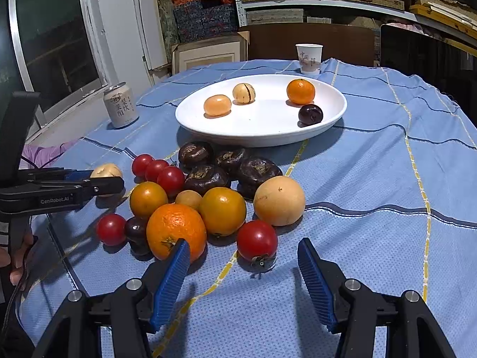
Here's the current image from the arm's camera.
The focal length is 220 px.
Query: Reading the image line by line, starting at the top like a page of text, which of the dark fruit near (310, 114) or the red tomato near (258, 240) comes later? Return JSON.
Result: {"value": "the red tomato"}
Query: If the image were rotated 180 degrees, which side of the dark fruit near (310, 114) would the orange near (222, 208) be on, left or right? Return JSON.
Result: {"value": "right"}
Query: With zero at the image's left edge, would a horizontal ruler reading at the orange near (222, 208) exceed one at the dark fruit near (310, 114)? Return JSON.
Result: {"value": "no"}
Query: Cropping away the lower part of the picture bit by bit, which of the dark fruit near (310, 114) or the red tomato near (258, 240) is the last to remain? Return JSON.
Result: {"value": "the dark fruit"}
